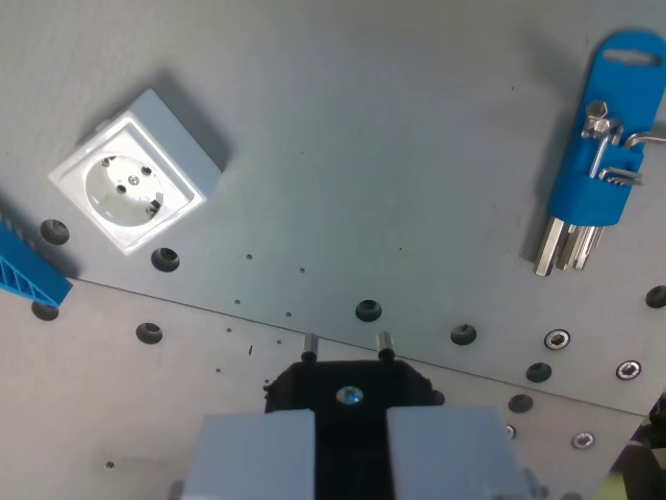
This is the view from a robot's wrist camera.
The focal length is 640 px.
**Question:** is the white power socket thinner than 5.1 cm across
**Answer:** no

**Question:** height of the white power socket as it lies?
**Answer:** about 5.1 cm

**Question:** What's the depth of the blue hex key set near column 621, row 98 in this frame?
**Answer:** about 36.3 cm

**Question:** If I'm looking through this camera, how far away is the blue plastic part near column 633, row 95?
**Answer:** about 36.2 cm

